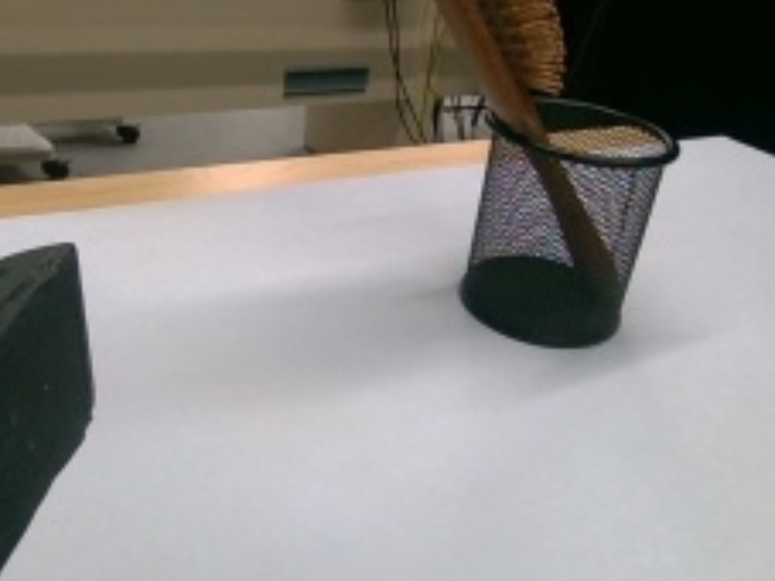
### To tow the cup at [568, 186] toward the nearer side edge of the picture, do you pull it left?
No

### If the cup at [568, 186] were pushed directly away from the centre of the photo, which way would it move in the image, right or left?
Right

